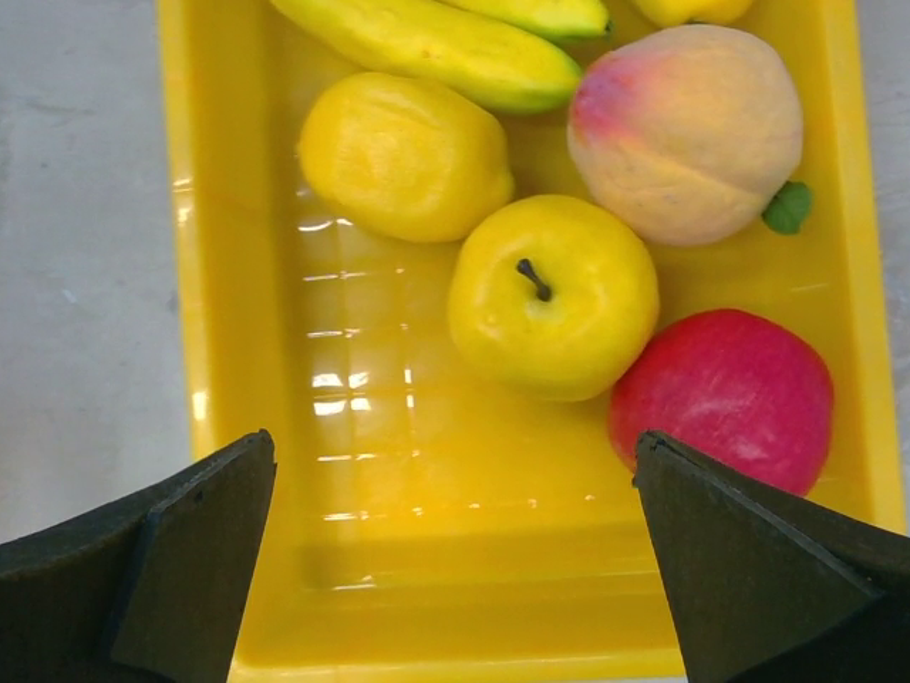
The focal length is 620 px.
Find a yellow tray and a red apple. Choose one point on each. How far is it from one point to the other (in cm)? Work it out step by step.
Yellow tray: at (374, 470), depth ≈ 28.1 cm
Red apple: at (723, 399), depth ≈ 19.5 cm
Difference across the image ≈ 12.8 cm
Depth difference = 28.1 − 19.5 = 8.6 cm
Straight-line distance = √(difference across the image² + depth difference²) = √(12.8² + 8.6²) = 15.4 cm
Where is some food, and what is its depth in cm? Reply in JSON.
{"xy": [552, 296], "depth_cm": 21.2}
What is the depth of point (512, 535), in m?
0.275
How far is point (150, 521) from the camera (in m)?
0.093
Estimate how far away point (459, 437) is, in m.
0.277
